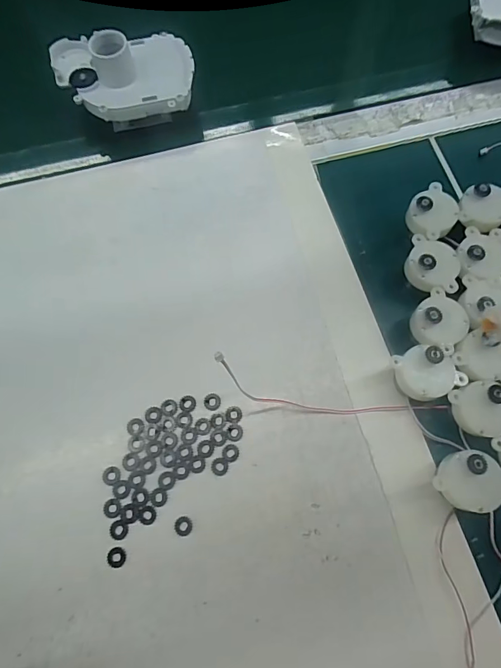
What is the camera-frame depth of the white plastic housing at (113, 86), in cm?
31.6
